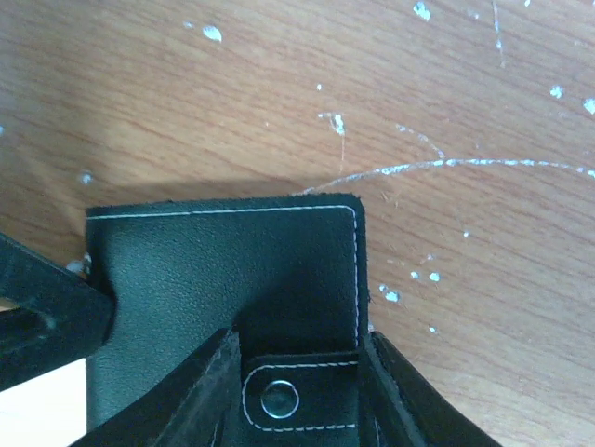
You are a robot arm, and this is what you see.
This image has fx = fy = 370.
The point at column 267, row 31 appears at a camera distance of 115 mm.
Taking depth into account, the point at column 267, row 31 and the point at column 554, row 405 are 153 mm apart.
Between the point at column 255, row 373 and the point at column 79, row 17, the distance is 119 mm.
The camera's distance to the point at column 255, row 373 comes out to 93 mm.
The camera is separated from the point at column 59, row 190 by 111 mm.
